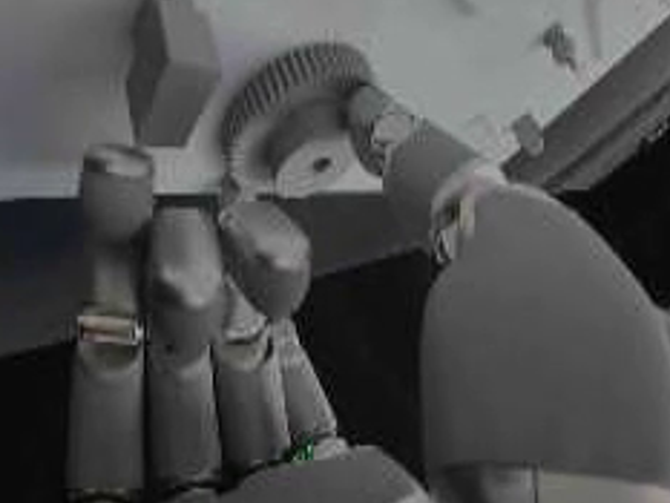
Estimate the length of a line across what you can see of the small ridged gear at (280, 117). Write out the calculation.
Real size ≈ 5.2 cm
Edges: (228, 165), (356, 49)
Apparent size = √((356 − 228)² + (165 − 49)²) = 173 px
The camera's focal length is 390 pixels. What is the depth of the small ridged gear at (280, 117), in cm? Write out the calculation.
Depth = focal length × real size ÷ apparent size = 390 × 5.2 ÷ 173 = 11.7 cm
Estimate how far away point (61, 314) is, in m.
0.181
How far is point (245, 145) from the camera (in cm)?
12.2
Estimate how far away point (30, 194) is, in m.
0.101
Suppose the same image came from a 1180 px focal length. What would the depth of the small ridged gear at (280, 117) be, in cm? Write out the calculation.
Depth = focal length × real size ÷ apparent size = 1180 × 5.2 ÷ 173 = 35.5 cm
